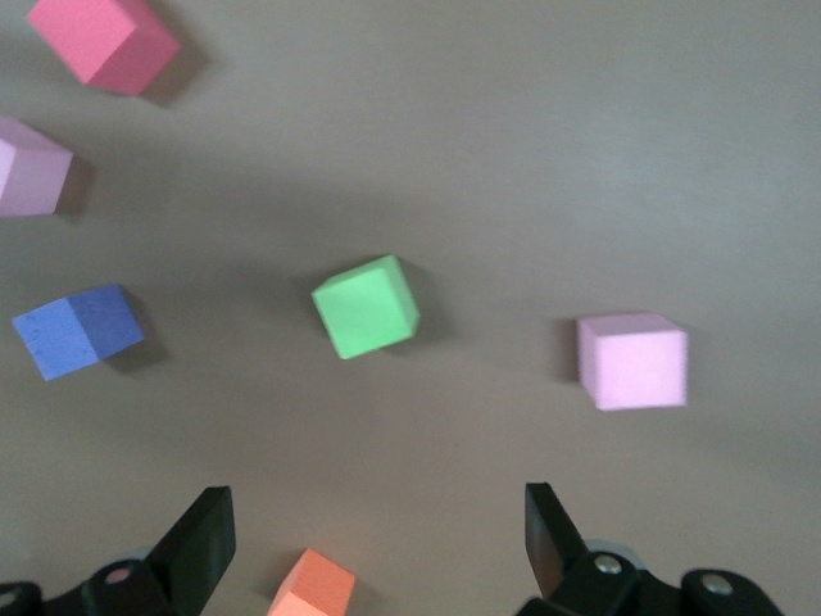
how far left-right is the light blue block at pixel (78, 330) relative to the hand
A: 27 centimetres left
B: 27 centimetres right
A

how far should the hand go to the side and up or down to be in front of the pink foam cube at pixel (631, 353)
A: 18 centimetres right / 0 centimetres up
B: 18 centimetres left / 0 centimetres up
A

What side-to-side motion aligns the claw with the orange-red block at pixel (317, 587)?
A: 8 centimetres left
B: 8 centimetres right
A

What's the along-axis gap between the gripper tips and the pink foam cube at pixel (631, 353)?
A: 95 centimetres
B: 44 centimetres
C: 201 centimetres
D: 21 centimetres
D

Across and up/down, how far is the green block at pixel (366, 304) from where the TCP is pointing?
A: 2 centimetres right / 4 centimetres up
B: 2 centimetres left / 4 centimetres up
C: 2 centimetres left / 4 centimetres down
D: 2 centimetres right / 4 centimetres down
B

Tell me how to nudge the arm so it's aiming right at the pink block at pixel (35, 163).
A: 30 centimetres left / 15 centimetres down
B: 30 centimetres left / 15 centimetres up
C: 30 centimetres right / 15 centimetres down
D: 30 centimetres right / 15 centimetres up
B

Along the approach direction, how far must the gripper still advance to reach the light blue block at pixel (78, 330)?
A: 26 centimetres
B: 17 centimetres
A

